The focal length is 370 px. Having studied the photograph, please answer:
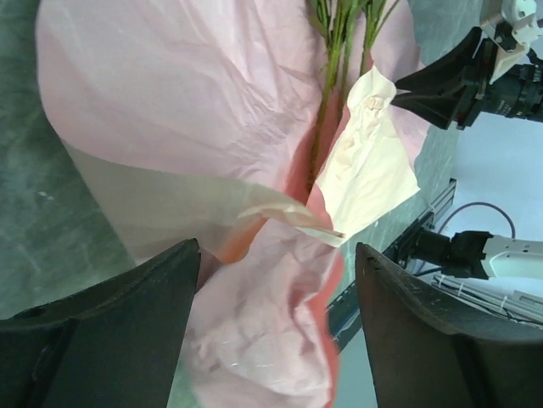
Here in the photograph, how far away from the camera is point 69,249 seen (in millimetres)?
209

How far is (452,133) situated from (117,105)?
757 mm

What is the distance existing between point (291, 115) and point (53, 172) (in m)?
0.18

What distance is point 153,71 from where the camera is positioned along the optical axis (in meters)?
0.22

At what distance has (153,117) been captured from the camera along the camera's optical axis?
0.23 m

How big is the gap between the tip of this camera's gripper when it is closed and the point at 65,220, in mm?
126

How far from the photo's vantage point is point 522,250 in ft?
1.92

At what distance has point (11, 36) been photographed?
0.17 metres

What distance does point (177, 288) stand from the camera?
124 millimetres

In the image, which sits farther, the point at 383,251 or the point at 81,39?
the point at 383,251

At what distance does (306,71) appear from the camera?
314mm

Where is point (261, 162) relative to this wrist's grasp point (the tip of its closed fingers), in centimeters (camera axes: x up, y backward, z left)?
(5.2, -15.5, 1.0)

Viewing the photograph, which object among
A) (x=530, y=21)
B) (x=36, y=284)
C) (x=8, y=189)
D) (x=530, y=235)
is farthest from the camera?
(x=530, y=235)

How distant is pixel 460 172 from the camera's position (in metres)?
0.92

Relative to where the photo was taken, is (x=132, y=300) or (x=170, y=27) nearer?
(x=132, y=300)

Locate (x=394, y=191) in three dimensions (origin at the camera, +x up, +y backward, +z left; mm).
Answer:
(18, -522, -180)

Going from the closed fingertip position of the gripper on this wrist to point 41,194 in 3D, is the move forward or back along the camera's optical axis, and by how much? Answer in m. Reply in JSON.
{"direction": "forward", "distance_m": 0.041}

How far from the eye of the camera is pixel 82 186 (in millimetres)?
205

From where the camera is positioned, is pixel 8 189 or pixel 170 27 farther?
pixel 170 27

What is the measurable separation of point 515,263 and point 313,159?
0.46 m

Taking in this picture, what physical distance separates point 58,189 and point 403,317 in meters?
0.18

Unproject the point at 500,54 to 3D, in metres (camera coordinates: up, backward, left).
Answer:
(0.146, -0.344, -0.224)

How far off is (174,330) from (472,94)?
1.279 feet

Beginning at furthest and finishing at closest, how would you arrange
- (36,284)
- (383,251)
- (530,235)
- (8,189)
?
(530,235) → (383,251) → (36,284) → (8,189)

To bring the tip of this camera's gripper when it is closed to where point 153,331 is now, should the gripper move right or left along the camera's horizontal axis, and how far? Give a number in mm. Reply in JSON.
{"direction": "left", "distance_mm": 35}

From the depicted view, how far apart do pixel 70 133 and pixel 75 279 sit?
0.08 m

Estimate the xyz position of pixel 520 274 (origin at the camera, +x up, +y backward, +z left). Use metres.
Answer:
(-0.117, -0.587, -0.418)
